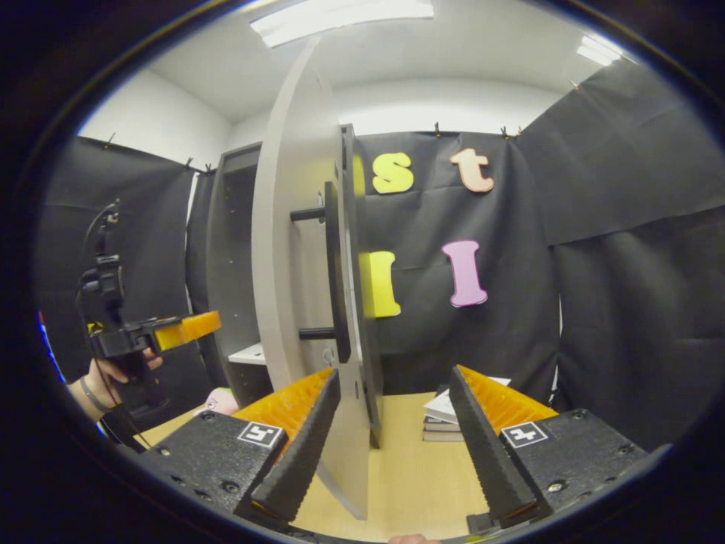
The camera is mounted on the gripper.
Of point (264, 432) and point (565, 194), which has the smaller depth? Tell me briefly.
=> Comparing how far point (264, 432) and point (565, 194) are from the camera, the nearer is point (264, 432).
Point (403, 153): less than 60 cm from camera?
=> no
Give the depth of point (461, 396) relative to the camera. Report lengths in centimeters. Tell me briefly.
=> Measured from the camera, point (461, 396) is 10.5 cm away.
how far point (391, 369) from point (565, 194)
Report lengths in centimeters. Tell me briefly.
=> distance from point (391, 369) to point (565, 194) is roughly 110.1 cm
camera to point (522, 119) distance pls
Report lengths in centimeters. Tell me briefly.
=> Seen from the camera, point (522, 119) lies at a depth of 90.4 cm.
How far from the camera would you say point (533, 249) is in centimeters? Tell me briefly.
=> Point (533, 249) has a depth from the camera of 82.8 cm.
